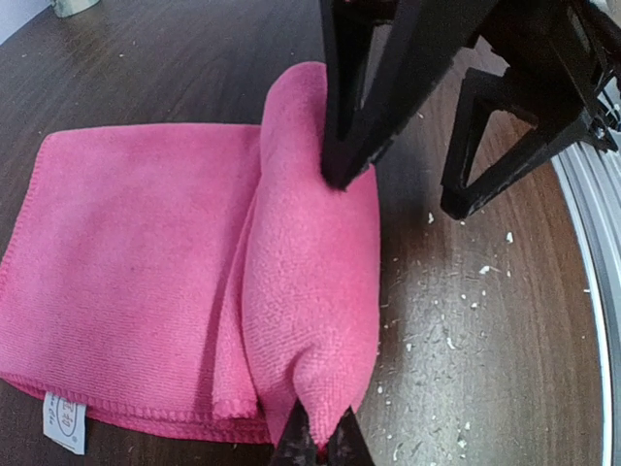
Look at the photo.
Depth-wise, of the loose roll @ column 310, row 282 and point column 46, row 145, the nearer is the loose roll @ column 310, row 282.
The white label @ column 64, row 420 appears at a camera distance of 10.1 centimeters.
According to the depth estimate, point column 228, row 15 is 27.6 centimeters from the camera.
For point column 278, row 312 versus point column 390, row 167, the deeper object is point column 390, row 167.
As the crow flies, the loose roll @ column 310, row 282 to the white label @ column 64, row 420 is 13.1 centimeters.
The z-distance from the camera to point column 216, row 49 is 23.7 centimeters.
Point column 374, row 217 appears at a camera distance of 11.9 centimeters.
